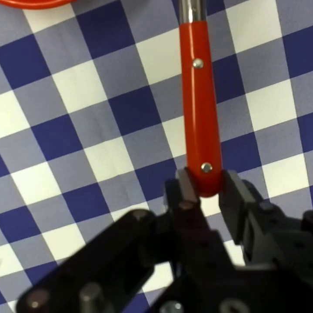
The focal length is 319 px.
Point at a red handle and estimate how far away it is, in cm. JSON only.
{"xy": [199, 109], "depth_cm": 16.2}
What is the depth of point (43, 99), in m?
0.32
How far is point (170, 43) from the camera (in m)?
0.30
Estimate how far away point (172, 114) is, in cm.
32.3
